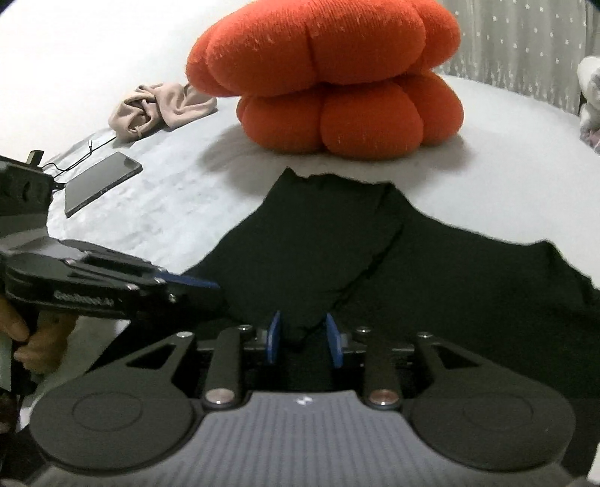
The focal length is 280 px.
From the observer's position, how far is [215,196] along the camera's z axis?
296 mm

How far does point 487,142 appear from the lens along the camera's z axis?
345mm

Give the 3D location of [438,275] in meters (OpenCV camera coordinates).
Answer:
(0.093, 0.019, 0.173)

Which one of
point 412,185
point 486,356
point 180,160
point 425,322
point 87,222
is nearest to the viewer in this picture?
point 486,356

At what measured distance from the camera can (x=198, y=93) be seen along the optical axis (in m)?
0.610

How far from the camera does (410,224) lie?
215 millimetres

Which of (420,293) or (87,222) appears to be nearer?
(420,293)

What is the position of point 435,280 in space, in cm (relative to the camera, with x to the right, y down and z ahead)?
(8.9, 2.1, 17.1)

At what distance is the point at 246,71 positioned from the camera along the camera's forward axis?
0.230m

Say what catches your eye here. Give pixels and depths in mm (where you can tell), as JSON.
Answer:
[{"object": "beige crumpled cloth", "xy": [161, 107], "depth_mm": 572}, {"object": "cable", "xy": [82, 159]}]

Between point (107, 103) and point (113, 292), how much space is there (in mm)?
1634

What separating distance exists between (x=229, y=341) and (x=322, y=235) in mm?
138

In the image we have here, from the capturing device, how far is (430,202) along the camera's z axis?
0.798 feet

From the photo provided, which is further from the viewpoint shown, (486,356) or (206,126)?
(206,126)

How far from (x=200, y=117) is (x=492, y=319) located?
711 millimetres

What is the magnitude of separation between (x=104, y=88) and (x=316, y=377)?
1720 mm

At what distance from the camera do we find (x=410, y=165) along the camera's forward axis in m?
0.302

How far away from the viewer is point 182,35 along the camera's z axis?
1.225m
